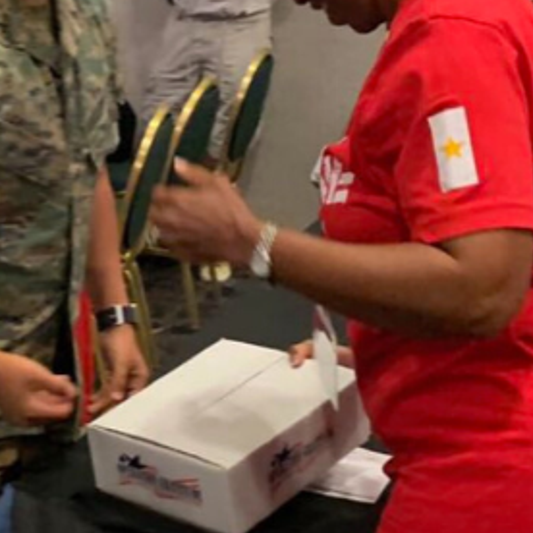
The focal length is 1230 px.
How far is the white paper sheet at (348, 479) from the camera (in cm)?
151.0
